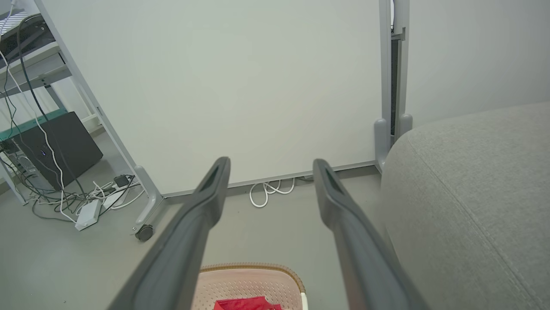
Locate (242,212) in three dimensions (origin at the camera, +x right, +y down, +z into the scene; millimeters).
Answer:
(-125, 235, 845)

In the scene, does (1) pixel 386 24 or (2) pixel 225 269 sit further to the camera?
(1) pixel 386 24

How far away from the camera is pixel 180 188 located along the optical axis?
36.75 inches

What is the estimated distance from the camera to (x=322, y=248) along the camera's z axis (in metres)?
0.625

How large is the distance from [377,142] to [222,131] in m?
0.561

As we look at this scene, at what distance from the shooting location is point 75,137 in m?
1.736

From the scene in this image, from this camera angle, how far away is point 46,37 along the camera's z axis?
725mm

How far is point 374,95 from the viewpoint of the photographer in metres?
0.671

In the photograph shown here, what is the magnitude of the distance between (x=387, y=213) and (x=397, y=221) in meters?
0.065

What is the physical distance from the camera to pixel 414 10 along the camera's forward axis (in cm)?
54.9

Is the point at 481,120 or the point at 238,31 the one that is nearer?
the point at 481,120

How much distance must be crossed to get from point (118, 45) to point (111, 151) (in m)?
1.882

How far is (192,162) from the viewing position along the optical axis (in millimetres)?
856

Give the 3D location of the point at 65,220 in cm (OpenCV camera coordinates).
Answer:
(-116.4, 37.2, 112.1)

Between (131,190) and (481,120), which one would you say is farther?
(131,190)

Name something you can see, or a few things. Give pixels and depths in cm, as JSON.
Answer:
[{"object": "basket", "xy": [249, 280], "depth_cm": 47.7}]

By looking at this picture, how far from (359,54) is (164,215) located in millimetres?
995

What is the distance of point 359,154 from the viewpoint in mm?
782
